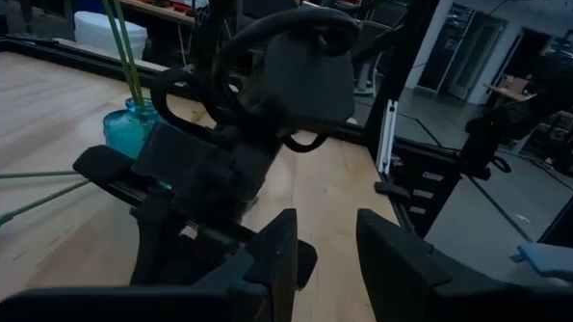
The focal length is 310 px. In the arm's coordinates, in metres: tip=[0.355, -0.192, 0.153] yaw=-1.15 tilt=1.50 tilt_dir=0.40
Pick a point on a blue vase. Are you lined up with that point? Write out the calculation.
Blue vase: pixel (130, 122)
Going straight down, the gripper lands: below the image
Gap right in the image ~ -0.156 m
Gap up in the image ~ 0.192 m
Image right, in the arm's axes = (cos(yaw), sin(yaw)) = (cos(-1.15), sin(-1.15)) = (0.408, -0.913)
Image up, in the arm's axes = (-sin(yaw), cos(yaw)) = (0.913, 0.408)
Move = gap right * image right + gap up * image up = -0.156 * (0.408, -0.913) + 0.192 * (0.913, 0.408) = (0.112, 0.221) m
Target = tip + move = (0.355, -0.192) + (0.112, 0.221) = (0.467, 0.029) m
Distance to move = sqrt(0.112**2 + 0.221**2) = 0.248 m
Lined up (within 0.02 m)? 0.248 >= 0.02, so no
